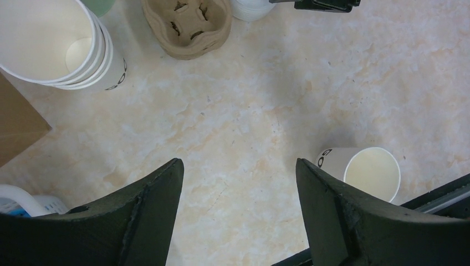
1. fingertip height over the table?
0.250 meters
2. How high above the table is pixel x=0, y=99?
0.044 meters
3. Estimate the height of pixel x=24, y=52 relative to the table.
0.134 meters
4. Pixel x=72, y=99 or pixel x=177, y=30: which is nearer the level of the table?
pixel x=72, y=99
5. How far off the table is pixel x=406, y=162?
0.000 meters
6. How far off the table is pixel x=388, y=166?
0.097 meters
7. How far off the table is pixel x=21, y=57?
0.141 meters
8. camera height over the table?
0.397 meters
